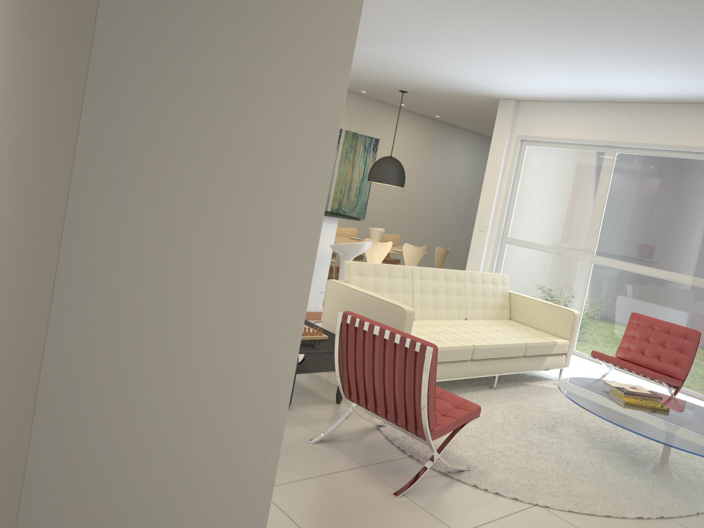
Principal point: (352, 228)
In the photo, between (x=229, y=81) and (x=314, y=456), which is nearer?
(x=229, y=81)

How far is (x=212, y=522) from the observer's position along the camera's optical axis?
198 cm

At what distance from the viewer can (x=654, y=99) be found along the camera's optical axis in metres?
7.04

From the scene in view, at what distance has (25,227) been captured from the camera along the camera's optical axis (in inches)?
70.8

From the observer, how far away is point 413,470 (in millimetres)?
3523

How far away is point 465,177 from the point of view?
42.6ft

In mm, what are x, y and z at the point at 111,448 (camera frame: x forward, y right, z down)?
(1710, -677, 620)

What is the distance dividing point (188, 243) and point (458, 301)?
4664 millimetres

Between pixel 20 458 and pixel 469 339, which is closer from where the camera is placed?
pixel 20 458

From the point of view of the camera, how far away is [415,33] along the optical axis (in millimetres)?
6145

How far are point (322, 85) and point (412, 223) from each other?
405 inches

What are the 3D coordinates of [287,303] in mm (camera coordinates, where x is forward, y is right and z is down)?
(2020, -216, 251)

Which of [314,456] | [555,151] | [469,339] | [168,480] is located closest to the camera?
[168,480]

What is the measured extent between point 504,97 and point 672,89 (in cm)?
252

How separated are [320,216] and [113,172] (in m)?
0.70

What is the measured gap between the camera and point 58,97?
1673mm

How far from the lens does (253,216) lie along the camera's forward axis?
1.88m

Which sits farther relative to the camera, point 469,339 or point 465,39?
point 465,39

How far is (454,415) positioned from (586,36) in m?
3.54

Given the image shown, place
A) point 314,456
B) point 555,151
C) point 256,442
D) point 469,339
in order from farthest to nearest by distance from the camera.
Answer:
point 555,151, point 469,339, point 314,456, point 256,442

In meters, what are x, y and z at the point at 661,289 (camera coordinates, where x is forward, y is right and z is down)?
(6.98, 3.54, 0.70)

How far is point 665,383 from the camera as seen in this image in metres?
5.59

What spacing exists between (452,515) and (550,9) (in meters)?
3.73
